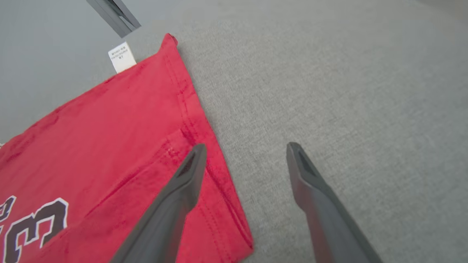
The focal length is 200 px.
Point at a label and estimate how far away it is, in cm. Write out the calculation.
Position in the image: (122, 57)
Edge pixels: (116, 46), (127, 69)
Apparent span = √((127 - 116)² + (69 - 46)²) = 25 px
Actual span ≈ 3.0 cm
Distance = focal length × actual span / apparent span = 200 × 3.0 / 25 = 24.0 cm
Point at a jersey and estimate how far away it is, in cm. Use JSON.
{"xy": [104, 131], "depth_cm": 19.3}
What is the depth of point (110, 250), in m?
0.126
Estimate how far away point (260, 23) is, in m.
0.213
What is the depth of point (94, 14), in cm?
53.6
